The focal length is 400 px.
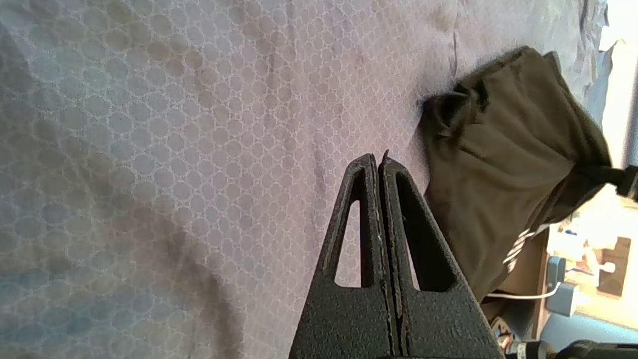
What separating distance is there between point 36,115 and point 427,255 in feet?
0.401

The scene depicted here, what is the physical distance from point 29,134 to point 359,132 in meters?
0.164

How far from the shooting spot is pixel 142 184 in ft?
0.480

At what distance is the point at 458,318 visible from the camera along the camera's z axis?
7.5 centimetres

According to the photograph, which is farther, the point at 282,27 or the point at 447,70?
the point at 447,70

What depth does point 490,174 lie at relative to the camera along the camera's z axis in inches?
13.06

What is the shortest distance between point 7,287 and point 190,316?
6.4cm

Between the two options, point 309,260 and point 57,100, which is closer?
point 57,100

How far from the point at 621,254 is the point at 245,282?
4.518 ft

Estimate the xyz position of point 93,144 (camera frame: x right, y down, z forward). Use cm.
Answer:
(-7.5, -1.2, 13.4)

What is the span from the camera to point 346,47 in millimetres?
219

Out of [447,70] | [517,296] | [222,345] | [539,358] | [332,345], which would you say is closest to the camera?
[332,345]

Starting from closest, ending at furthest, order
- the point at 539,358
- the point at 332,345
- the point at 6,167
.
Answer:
1. the point at 332,345
2. the point at 6,167
3. the point at 539,358

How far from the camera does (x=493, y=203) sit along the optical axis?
1.135 ft

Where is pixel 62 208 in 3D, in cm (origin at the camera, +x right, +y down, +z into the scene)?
(-8.5, 1.0, 13.4)

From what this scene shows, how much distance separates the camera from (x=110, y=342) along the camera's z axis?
0.487 ft

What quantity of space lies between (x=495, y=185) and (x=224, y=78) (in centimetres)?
26.8

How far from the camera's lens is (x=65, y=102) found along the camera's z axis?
0.419 feet

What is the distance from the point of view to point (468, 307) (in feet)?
0.253

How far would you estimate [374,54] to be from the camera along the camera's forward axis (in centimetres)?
24.0

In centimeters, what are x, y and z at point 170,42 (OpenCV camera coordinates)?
(-5.4, -5.0, 14.7)

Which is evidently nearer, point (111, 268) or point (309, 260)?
point (111, 268)

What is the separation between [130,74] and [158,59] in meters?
0.011
